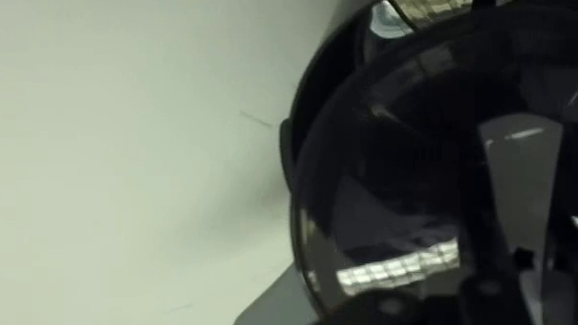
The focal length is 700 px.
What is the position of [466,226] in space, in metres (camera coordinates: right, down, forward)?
(0.041, 0.015, 0.159)

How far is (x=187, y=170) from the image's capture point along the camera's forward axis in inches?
12.09

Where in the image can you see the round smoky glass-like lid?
[421,177]

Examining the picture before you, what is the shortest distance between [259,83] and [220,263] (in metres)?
0.09

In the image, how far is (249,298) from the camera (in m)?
0.34

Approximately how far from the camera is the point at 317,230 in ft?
0.64

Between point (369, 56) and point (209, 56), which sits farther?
point (209, 56)

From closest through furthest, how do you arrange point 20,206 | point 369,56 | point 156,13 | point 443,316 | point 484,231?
point 443,316 → point 484,231 → point 369,56 → point 156,13 → point 20,206

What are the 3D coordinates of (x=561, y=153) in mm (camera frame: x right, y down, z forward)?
(67, -2, 166)

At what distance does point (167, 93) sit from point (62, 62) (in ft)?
0.14

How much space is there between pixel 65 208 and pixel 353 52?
0.19m

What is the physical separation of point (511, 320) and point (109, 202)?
238 mm

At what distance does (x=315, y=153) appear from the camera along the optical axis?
18.3cm

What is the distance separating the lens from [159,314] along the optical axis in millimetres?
347

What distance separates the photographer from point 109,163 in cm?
31.0

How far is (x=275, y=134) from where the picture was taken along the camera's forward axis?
294 mm

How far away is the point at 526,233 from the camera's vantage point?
155 mm

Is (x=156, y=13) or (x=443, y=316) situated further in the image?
(x=156, y=13)
